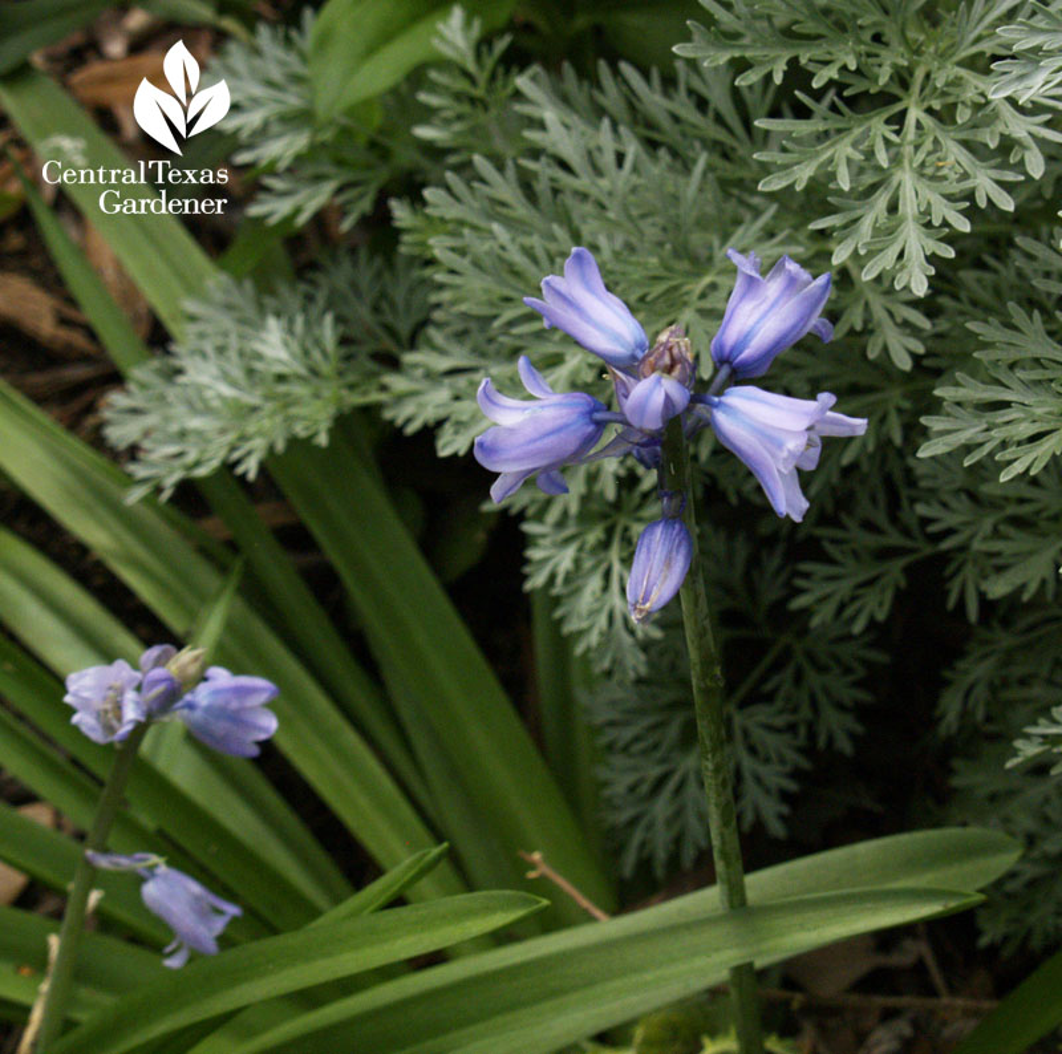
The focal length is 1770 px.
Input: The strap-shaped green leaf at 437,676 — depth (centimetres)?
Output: about 35.8 centimetres
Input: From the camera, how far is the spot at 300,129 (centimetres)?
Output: about 36.1 centimetres
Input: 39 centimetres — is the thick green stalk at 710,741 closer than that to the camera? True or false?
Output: true
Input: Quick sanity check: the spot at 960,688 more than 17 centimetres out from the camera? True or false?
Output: true
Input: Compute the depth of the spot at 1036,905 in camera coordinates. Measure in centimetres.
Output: about 33.0 centimetres
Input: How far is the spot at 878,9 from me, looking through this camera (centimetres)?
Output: about 28.4 centimetres
